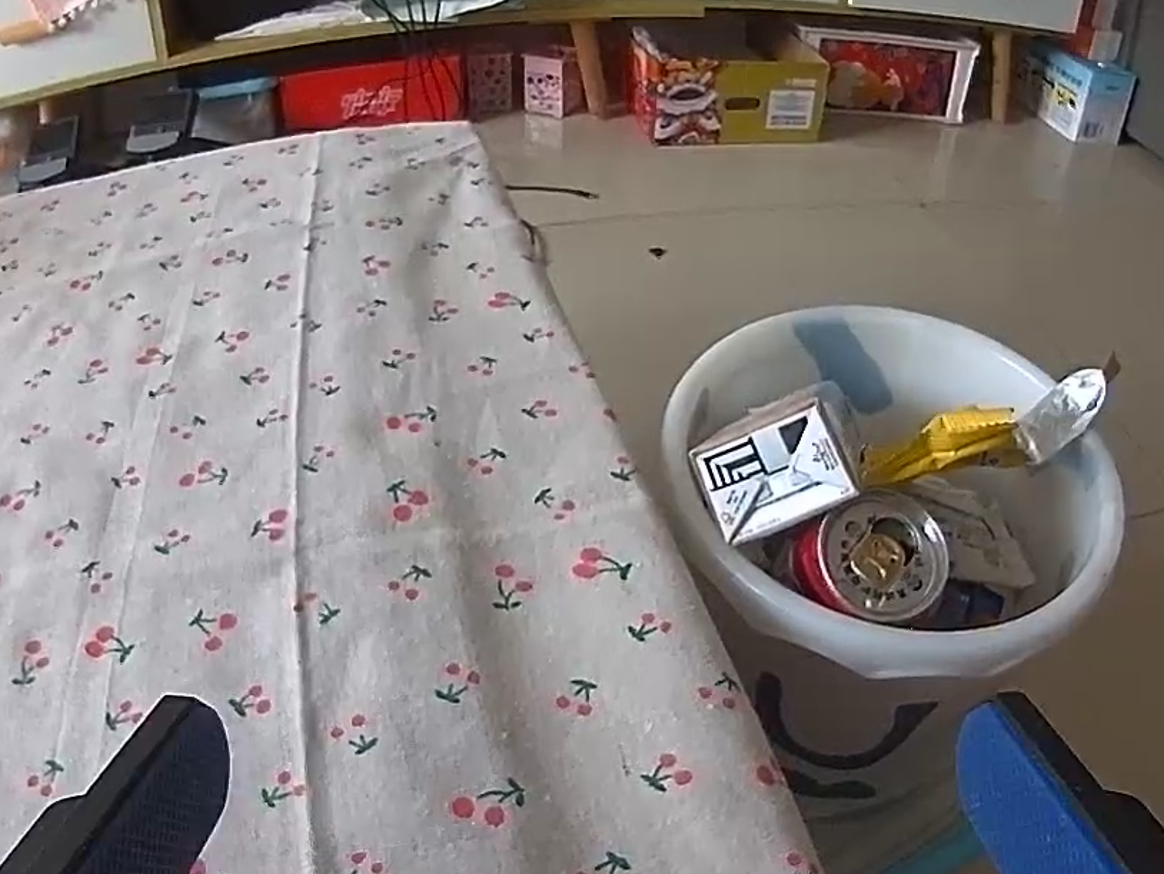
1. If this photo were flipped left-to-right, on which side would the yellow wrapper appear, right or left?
left
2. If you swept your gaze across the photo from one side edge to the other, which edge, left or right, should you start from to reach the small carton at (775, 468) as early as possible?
right
